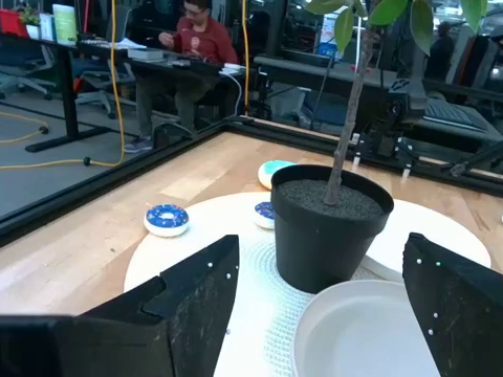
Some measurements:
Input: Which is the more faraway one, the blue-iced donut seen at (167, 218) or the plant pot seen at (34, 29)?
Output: the plant pot
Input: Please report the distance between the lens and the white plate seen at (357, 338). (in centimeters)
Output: 29.4 centimeters
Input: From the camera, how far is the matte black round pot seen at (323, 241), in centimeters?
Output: 30.1 centimeters
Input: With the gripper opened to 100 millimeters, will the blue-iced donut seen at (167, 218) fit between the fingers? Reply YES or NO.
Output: YES
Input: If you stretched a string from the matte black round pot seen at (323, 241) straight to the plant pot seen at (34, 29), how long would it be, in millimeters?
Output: 2680 millimeters
